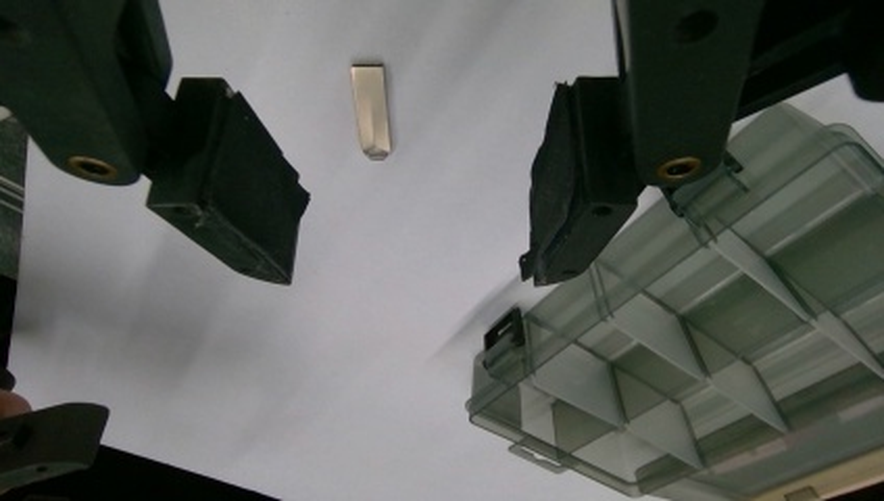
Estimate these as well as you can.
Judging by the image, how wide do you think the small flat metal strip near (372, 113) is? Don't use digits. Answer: Thirteen millimetres.
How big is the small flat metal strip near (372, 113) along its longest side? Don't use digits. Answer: Thirty-seven millimetres.
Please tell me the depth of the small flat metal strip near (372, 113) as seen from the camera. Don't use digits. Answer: One hundred eighty-one millimetres.
